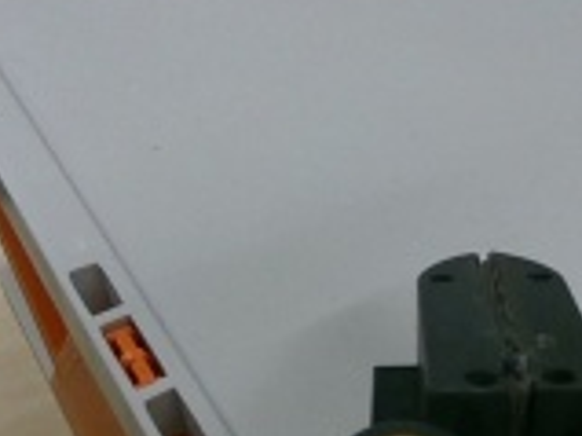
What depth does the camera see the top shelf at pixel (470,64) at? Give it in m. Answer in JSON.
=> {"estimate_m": 0.170}
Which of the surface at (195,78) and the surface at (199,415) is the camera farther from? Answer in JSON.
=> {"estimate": "surface at (195,78)"}
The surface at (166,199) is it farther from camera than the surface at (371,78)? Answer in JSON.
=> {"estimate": false}
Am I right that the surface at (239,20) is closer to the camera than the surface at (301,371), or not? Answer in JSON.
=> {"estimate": false}
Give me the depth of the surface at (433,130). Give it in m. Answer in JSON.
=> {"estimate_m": 0.153}
